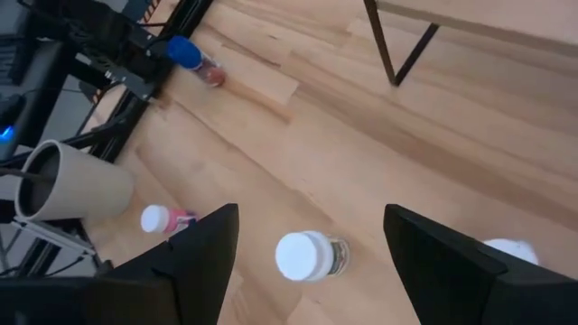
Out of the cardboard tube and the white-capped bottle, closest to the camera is the white-capped bottle.
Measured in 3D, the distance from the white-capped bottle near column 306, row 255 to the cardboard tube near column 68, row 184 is 15.9 inches.
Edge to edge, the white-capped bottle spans 1.8 inches.
